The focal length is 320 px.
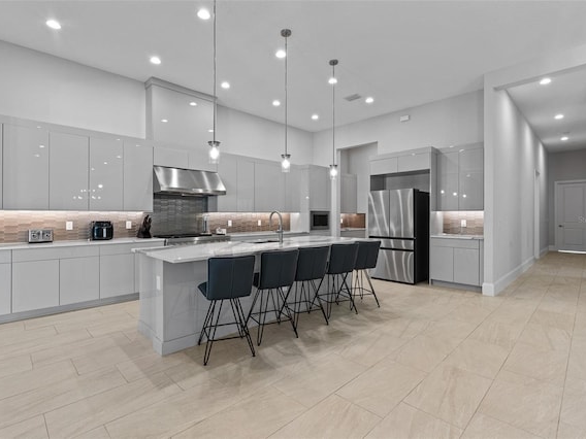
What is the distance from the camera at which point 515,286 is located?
5717 mm

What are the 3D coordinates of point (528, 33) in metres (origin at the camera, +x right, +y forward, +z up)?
(2.91, 4.01, 2.30)

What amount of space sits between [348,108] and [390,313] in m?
4.40

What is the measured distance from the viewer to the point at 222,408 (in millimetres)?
2081

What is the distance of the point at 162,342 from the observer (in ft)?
9.39

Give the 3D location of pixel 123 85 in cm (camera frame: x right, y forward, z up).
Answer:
(-278, 513, 220)

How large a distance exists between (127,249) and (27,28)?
2998 millimetres

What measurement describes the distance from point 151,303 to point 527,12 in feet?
16.9

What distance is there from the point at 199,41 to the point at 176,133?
1.79 m

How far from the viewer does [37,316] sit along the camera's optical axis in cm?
386

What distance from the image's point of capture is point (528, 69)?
4.73 meters

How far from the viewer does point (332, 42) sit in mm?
4186

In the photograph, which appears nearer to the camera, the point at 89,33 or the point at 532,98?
the point at 89,33

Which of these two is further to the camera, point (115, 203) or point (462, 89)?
point (462, 89)

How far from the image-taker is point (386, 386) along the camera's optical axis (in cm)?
239

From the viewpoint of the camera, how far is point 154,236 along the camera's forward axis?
5291 mm

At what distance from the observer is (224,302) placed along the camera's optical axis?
329 cm

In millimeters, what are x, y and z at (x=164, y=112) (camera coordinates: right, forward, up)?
(-2188, 5357, 1818)

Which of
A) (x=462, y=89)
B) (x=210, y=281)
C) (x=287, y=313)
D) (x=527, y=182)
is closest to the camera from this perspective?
(x=210, y=281)

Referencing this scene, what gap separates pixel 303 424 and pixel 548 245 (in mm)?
12470

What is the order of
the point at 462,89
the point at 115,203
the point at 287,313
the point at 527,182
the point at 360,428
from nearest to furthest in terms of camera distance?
the point at 360,428 → the point at 287,313 → the point at 115,203 → the point at 462,89 → the point at 527,182

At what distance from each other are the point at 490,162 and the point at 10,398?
6257mm

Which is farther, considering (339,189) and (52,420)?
(339,189)
